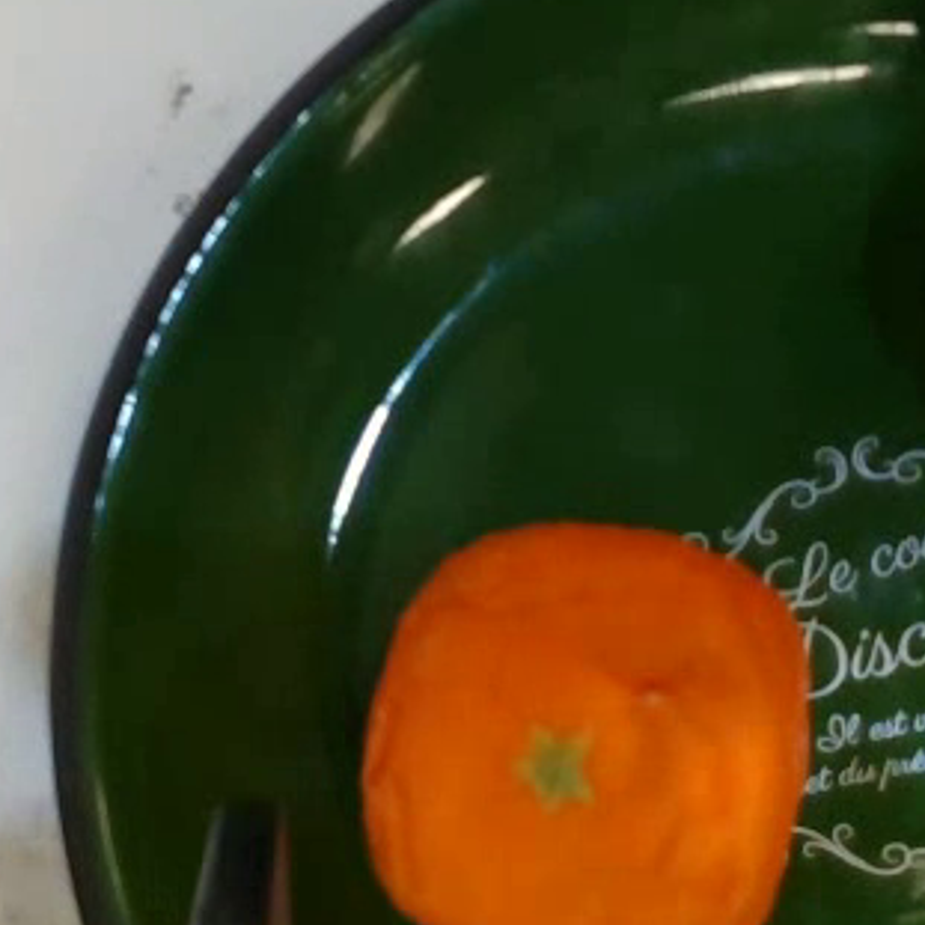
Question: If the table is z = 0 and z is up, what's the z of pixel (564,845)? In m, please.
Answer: 0.049m

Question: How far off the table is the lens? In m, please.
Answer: 0.268m

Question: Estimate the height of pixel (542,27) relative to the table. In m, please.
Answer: 0.021m

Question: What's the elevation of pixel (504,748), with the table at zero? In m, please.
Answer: 0.049m

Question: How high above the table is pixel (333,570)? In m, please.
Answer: 0.000m

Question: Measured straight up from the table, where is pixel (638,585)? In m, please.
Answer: 0.047m

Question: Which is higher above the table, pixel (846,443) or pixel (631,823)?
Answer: pixel (631,823)

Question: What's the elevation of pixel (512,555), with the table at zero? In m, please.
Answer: 0.043m

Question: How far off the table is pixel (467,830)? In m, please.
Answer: 0.048m

